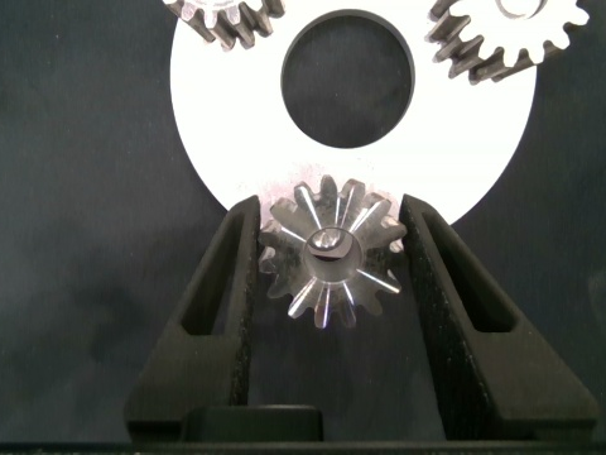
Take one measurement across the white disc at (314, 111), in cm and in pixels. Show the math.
Real span ≈ 13.3 cm
Edges: (174, 111), (528, 111)
Span in the image = 528 − 174 = 354 px
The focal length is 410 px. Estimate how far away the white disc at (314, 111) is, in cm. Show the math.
Distance from the camera = focal length × real span ÷ span in the image = 410 × 13.3 ÷ 354 = 15.4 cm
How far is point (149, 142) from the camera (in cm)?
17.3
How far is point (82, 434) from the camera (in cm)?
20.4
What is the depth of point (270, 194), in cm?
16.3
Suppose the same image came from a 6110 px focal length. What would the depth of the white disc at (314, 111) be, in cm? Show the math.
Distance from the camera = focal length × real span ÷ span in the image = 6110 × 13.3 ÷ 354 = 229.6 cm
